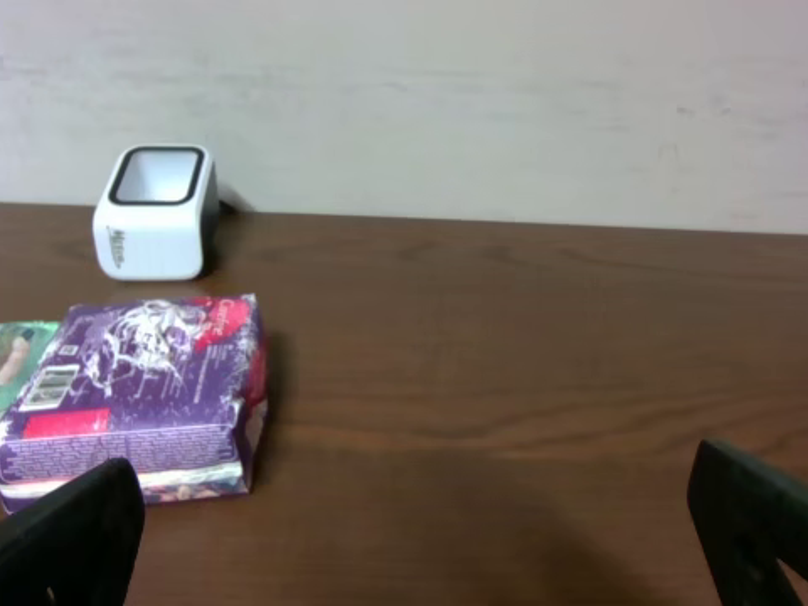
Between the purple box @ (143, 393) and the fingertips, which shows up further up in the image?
The purple box @ (143, 393).
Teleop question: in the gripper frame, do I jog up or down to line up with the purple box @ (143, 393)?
Down.
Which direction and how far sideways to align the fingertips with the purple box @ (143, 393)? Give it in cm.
Left 12.9 centimetres.
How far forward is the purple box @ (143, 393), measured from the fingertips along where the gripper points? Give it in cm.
About 15.3 centimetres.
